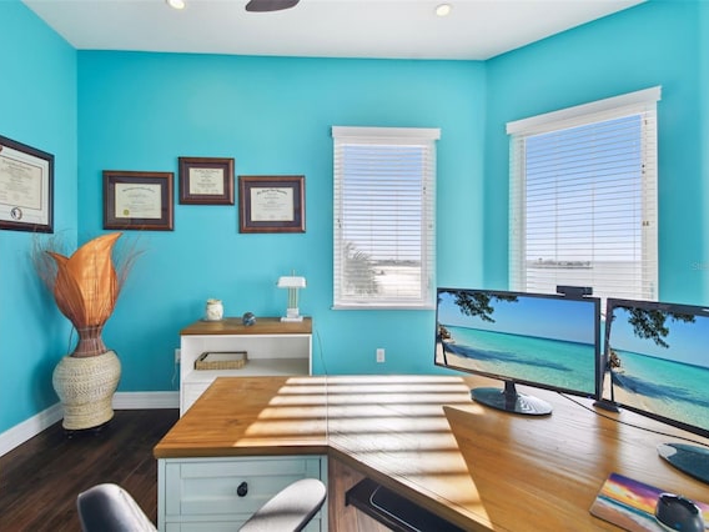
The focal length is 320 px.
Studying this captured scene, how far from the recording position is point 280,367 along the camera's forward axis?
2.40 m

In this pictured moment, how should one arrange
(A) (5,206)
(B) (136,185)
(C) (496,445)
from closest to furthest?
(C) (496,445) < (A) (5,206) < (B) (136,185)

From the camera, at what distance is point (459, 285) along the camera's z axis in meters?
2.79

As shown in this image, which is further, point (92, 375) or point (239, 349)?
point (239, 349)

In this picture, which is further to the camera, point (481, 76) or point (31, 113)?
point (481, 76)

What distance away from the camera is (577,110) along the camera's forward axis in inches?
94.4

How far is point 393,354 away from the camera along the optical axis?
9.04 feet

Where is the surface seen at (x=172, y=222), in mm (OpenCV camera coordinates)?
(-1497, -353, 2563)

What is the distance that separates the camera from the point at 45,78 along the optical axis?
2.21 m

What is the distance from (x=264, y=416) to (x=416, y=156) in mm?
2362

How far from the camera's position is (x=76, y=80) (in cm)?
248

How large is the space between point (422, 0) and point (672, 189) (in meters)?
2.00

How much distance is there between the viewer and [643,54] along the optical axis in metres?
2.23

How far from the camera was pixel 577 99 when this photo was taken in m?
2.43

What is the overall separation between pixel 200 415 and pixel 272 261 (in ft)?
5.56

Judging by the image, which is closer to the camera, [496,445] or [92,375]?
[496,445]

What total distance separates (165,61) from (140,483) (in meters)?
3.01

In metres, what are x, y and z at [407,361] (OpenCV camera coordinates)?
(0.44, 0.81, 2.76)

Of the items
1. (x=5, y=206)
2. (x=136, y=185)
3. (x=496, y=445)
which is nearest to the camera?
(x=496, y=445)

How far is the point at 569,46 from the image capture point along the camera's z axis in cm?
246

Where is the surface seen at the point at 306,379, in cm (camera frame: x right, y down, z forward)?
(-22, 51, 144)

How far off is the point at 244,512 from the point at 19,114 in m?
2.79

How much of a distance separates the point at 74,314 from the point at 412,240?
253 centimetres
